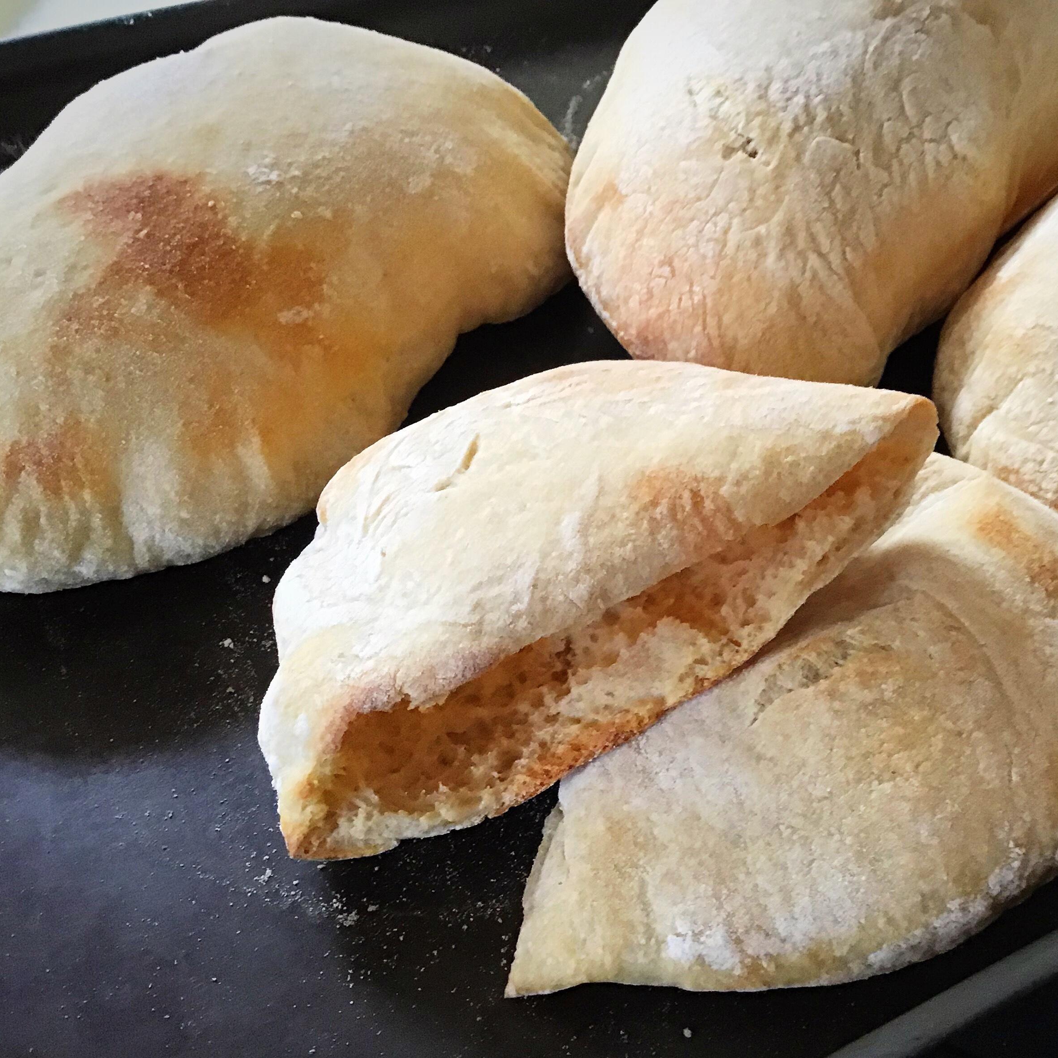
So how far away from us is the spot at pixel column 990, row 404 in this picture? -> 37.3 cm.
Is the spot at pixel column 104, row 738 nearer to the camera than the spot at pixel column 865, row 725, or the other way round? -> The spot at pixel column 865, row 725.
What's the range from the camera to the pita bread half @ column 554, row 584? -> 28.8 cm.
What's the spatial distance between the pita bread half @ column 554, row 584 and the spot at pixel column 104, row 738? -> 14.3 cm.
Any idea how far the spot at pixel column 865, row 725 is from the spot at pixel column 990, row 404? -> 10.5 cm.
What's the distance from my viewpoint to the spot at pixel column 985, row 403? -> 37.4 cm.
